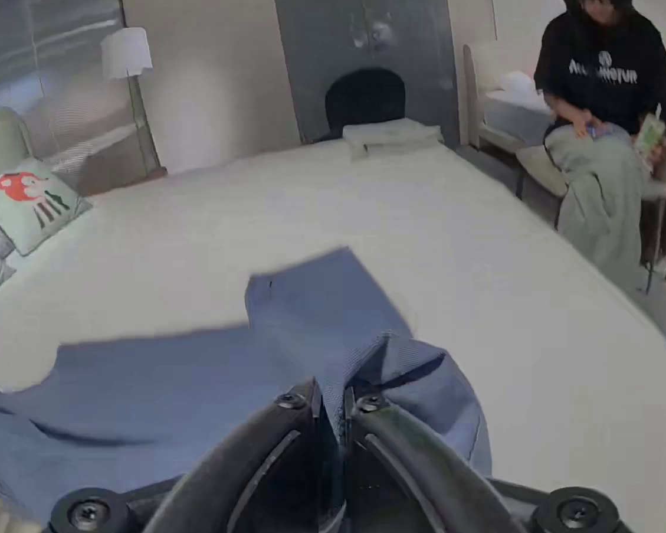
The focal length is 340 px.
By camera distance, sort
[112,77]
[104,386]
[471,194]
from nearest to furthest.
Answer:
[104,386] → [471,194] → [112,77]

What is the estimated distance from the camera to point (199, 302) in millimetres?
495

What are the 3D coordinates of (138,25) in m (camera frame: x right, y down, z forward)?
(-1.733, -2.052, 2.091)

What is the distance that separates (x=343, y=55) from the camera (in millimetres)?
2377

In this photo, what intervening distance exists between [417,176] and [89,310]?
2.577ft

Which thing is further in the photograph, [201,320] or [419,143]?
[419,143]

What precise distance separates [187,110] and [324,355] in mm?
2897

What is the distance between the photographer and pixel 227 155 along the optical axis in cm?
276.1

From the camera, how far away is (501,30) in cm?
220.0

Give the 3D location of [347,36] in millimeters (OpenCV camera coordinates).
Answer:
(110, -1849, 2290)

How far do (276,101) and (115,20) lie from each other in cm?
168.1

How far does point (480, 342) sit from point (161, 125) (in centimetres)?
310.3

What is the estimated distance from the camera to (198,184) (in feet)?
3.58

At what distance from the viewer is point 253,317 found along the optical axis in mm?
437

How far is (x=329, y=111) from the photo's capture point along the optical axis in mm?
1844

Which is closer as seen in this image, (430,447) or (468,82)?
(430,447)

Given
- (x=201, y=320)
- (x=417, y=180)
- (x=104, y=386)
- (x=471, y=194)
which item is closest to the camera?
(x=104, y=386)

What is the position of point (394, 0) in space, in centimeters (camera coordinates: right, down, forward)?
(49.1, -214.5, 212.2)

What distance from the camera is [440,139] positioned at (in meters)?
1.00

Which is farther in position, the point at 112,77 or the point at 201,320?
the point at 112,77

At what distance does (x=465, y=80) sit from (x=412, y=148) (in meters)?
2.09

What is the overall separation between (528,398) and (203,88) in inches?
118.17

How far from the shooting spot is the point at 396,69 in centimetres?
244.0
